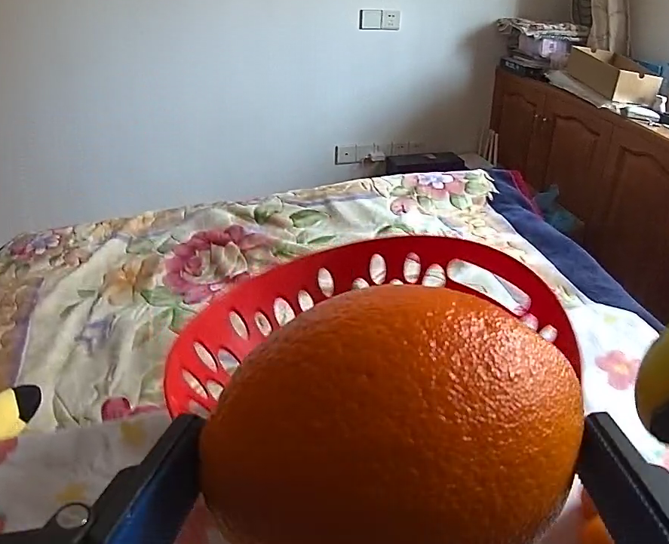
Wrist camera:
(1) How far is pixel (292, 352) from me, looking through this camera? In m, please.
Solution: Depth: 0.09 m.
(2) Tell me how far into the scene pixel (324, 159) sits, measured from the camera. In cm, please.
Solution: Approximately 202 cm.
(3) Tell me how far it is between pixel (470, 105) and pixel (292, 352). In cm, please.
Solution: Around 218 cm.
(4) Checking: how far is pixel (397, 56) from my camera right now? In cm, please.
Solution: Around 182 cm.
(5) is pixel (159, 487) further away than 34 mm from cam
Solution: yes
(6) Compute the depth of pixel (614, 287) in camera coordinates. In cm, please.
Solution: Looks like 91 cm.
